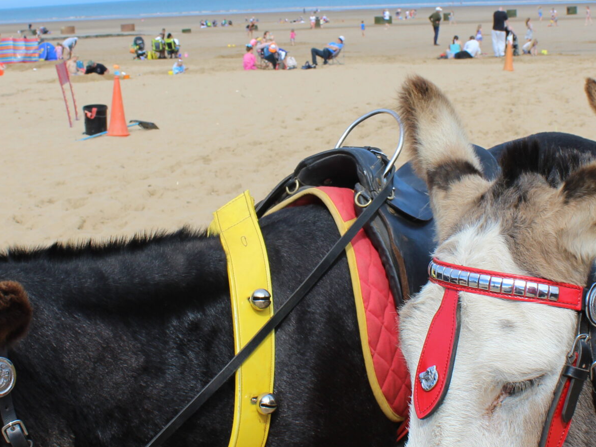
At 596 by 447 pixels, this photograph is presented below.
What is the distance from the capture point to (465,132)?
204 cm

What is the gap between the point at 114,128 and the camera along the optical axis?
41.4 ft

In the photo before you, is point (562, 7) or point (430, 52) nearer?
point (430, 52)

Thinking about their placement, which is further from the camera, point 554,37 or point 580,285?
point 554,37

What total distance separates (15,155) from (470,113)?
7.63 m

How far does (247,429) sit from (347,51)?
31681 mm

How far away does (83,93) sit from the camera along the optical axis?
61.0 ft

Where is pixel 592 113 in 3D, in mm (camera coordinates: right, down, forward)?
(4983, -1857, 12195)

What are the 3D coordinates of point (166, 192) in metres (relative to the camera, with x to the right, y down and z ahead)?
(-1.61, -0.39, 9.12)

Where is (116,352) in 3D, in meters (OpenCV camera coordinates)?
(-0.56, 0.40, 2.32)

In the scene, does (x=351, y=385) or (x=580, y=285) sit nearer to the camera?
(x=580, y=285)

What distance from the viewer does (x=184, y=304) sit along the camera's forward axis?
241 centimetres

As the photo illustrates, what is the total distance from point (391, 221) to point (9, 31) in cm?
7723

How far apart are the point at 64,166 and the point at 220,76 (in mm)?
10988

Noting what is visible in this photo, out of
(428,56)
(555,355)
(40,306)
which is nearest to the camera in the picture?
(555,355)

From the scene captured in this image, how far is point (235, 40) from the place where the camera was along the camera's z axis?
44.2 m

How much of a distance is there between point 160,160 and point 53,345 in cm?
871

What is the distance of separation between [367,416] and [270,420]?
337 mm

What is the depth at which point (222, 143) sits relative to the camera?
459 inches

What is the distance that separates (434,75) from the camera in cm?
1954

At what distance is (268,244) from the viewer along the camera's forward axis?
257cm

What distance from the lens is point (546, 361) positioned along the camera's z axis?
1580 mm

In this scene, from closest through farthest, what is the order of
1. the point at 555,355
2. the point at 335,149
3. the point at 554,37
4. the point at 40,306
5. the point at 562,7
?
the point at 555,355
the point at 40,306
the point at 335,149
the point at 554,37
the point at 562,7
